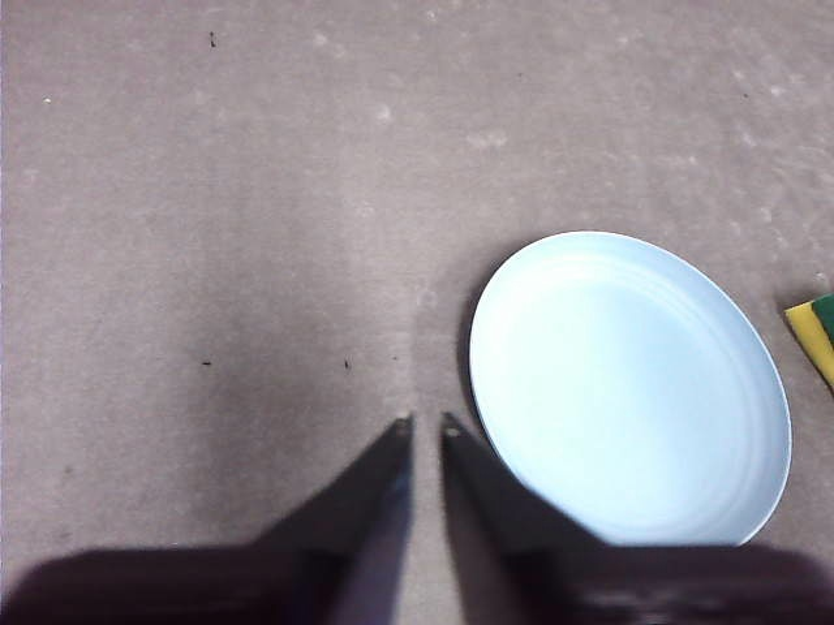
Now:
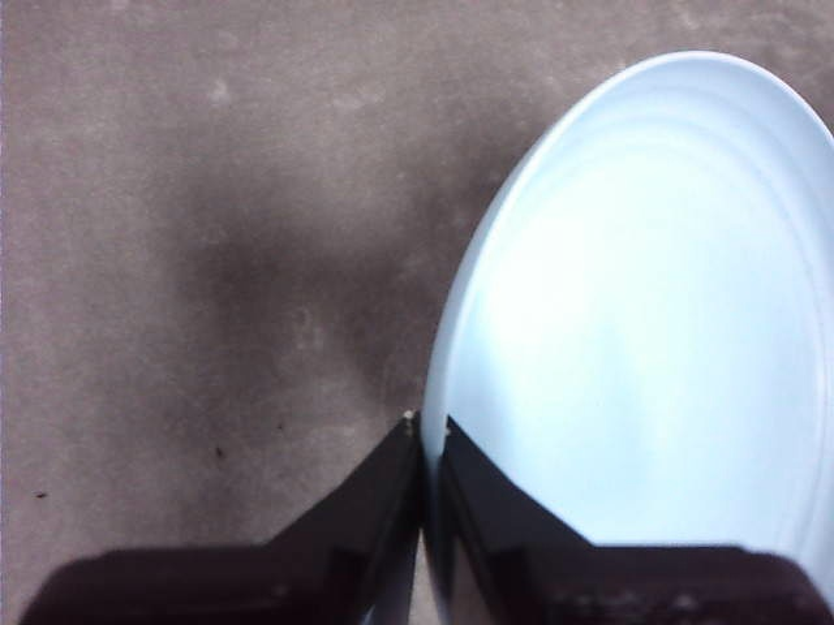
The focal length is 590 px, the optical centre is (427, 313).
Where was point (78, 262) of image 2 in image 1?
[261, 205]
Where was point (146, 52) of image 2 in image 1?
[333, 76]
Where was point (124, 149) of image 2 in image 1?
[307, 136]
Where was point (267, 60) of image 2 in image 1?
[421, 99]
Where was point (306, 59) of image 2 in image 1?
[450, 105]
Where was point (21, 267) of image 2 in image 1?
[218, 199]
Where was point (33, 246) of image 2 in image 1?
[229, 187]
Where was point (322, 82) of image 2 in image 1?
[460, 123]
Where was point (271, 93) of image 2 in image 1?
[421, 122]
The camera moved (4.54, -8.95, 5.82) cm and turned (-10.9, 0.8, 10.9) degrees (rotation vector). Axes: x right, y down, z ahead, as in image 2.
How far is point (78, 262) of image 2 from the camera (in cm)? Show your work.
Match in image 1: (261, 205)
Lens distortion: small
Without the rotation = (261, 205) rotated by (10.9, -0.8, -10.9) degrees = (214, 120)
Parallax in y = 120 - 262 = -142 px
Pixels from centre = 120 - 313 = -193 px
Depth = (focal length * move down - pixels from centre * move ahead) / parallax = (590 * (-8.95) - (-193) * 5.82) / (-142) = (-5280.5 - (-1123.26)) / (-142) = -4157.24 / (-142) = 29.3 cm
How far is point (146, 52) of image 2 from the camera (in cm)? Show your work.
Match in image 1: (333, 76)
Lens distortion: small
Without the rotation = (333, 76) rotated by (10.9, -0.8, -10.9) degrees = (256, -41)
Parallax in x = 256 - 146 = 110 px
Pixels from centre = 256 - 427 = -171 px
Depth = (focal length * move right - pixels from centre * move ahead) / parallax = (590 * 4.54 - (-171) * 5.82) / 110 = (2678.6 - (-995.22)) / 110 = 3673.82 / 110 = 33.4 cm
